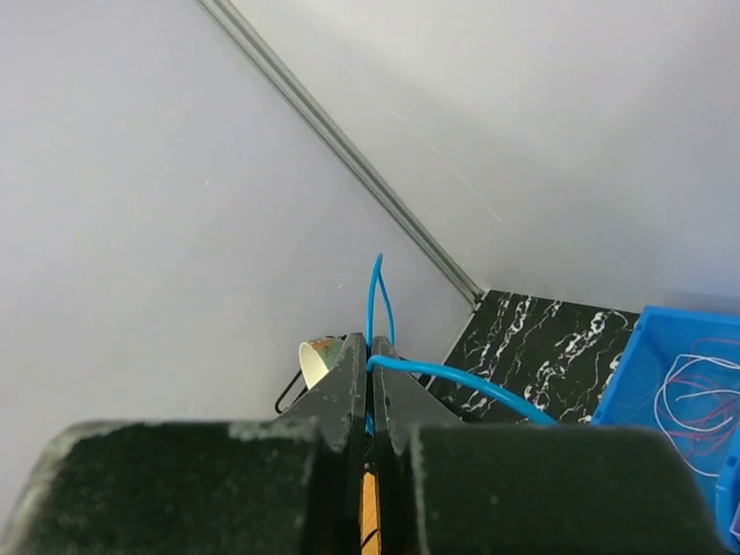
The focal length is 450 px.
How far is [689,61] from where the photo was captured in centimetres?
37.7

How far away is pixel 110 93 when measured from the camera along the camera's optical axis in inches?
25.70

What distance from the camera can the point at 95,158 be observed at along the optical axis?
0.652 metres

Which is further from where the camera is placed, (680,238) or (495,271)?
(495,271)

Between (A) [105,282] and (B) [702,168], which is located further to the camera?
(A) [105,282]

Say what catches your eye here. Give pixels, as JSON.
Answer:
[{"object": "blue cable", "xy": [465, 378]}]

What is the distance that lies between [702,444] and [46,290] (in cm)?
90.6

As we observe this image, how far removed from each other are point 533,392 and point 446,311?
29.9 cm

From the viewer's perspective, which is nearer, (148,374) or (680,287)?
(680,287)

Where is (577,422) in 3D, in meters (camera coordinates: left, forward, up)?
(-0.312, 0.692, -0.216)

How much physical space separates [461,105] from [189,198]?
0.444 metres

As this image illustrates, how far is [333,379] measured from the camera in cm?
10.1

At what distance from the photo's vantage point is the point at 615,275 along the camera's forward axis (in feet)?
2.267

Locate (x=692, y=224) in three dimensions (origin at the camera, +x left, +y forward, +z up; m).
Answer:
(-0.367, 0.518, 0.067)

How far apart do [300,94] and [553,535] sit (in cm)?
82.7

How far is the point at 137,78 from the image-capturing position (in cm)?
66.7

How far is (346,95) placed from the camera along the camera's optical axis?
71.0 cm

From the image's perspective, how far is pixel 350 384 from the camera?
0.097 meters
